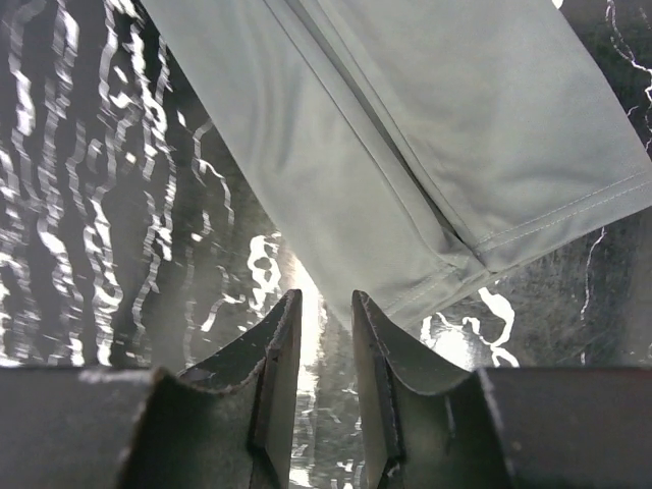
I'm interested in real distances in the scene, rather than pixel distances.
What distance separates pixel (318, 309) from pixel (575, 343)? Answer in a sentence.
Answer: A string stretched from pixel (318, 309) to pixel (575, 343) would measure 6.9 inches.
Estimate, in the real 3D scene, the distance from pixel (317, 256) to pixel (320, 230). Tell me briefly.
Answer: distance from pixel (317, 256) to pixel (320, 230) is roughly 0.8 inches
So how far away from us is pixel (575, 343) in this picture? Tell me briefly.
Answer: The camera sees pixel (575, 343) at a depth of 10.1 inches.
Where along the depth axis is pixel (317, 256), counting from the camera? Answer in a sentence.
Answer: The estimated depth of pixel (317, 256) from the camera is 11.7 inches.
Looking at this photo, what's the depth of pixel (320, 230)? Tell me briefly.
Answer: Pixel (320, 230) appears at a camera distance of 11.6 inches.
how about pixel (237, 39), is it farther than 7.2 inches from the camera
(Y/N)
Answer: Y.
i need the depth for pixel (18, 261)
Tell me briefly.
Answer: Pixel (18, 261) has a depth from the camera of 15.2 inches.
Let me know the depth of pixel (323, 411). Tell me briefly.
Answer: Pixel (323, 411) appears at a camera distance of 12.3 inches.
